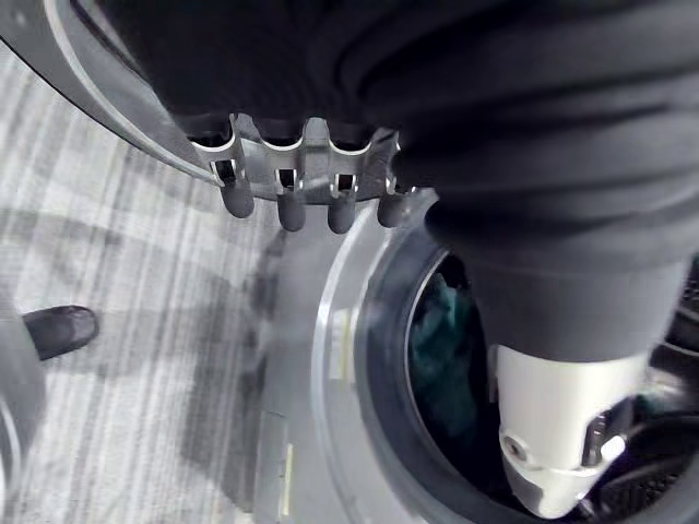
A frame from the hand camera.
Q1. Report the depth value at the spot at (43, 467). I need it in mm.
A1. Approximately 411 millimeters.

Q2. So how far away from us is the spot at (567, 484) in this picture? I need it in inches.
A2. Approximately 5.7 inches.

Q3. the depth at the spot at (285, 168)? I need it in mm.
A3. Approximately 157 millimeters.

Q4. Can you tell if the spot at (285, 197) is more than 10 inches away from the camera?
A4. No.

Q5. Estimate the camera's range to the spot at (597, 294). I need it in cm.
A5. Approximately 7.0 centimeters.

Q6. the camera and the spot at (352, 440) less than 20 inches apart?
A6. Yes.

